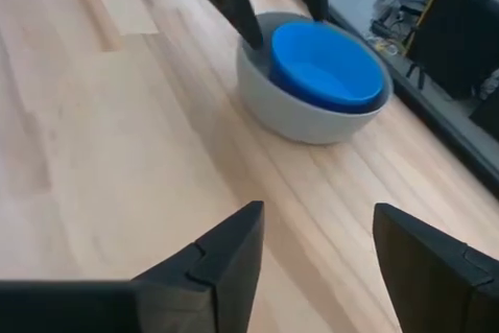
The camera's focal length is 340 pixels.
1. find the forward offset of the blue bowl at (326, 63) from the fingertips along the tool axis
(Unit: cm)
29.8
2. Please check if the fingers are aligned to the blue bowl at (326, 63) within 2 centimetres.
no
